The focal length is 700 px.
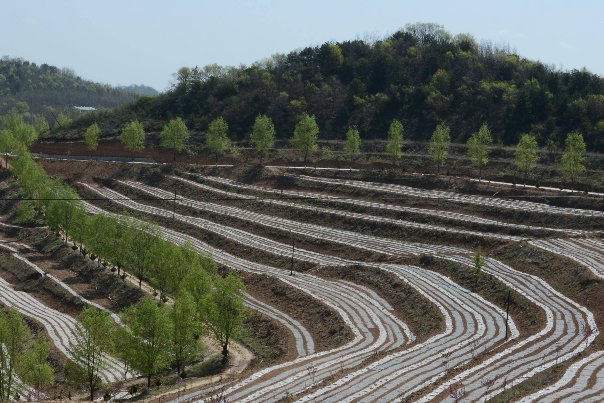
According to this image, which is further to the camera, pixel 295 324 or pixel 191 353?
pixel 295 324

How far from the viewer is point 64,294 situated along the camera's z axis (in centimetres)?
5172

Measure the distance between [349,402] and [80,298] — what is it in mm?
30258

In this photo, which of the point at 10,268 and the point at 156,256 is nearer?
the point at 156,256

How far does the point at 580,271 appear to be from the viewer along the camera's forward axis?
4442cm

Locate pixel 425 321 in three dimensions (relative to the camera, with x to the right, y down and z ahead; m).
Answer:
(6.86, 6.67, 40.80)

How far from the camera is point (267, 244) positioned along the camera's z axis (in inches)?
2359

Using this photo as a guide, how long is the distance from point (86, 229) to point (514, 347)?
36.8m

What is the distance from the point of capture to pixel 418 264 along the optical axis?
51.7m

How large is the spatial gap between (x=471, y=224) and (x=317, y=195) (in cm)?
1737

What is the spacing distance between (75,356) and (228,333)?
27.1 ft

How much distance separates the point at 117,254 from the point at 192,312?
1847 cm

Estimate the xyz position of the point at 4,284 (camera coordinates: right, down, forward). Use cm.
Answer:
(-2360, 654, 5477)

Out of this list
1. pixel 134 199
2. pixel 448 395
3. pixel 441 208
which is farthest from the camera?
pixel 134 199

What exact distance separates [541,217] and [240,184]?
111 feet

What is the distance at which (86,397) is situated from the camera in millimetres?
34036

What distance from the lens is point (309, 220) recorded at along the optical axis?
64.7 meters

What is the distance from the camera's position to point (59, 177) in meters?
77.3

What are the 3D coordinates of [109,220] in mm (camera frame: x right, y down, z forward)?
(-15405, 1513, 55431)

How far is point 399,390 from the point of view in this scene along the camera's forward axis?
2794cm

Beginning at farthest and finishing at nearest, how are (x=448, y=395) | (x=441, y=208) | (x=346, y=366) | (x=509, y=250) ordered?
(x=441, y=208) → (x=509, y=250) → (x=346, y=366) → (x=448, y=395)

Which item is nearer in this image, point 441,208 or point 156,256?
point 156,256

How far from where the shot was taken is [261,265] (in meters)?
54.9
